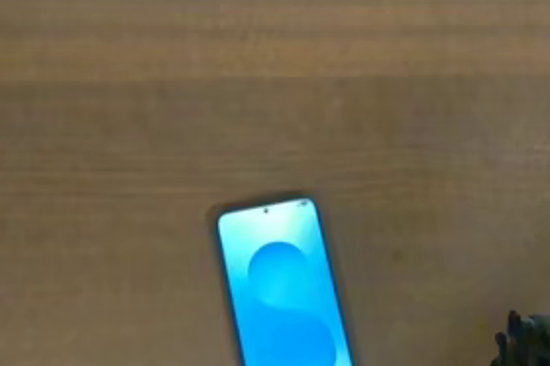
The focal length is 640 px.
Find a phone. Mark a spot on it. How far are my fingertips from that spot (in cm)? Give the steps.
Where the fingertips would meet: at (214, 343), depth ≈ 9.5 cm
Phone: at (283, 292), depth ≈ 44.9 cm
Forward = object depth - fingertip depth = 44.9 - 9.5 = 35.4 cm
Right of the fingertips ≈ 4.5 cm
Down from the fingertips ≈ 8.9 cm
Total distance = √(forward² + right² + down²) = √(35.4² + 4.5² + 8.9²) = 36.8 cm
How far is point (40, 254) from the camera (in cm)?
44.7
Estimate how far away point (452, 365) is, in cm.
45.4
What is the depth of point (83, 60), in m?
0.49
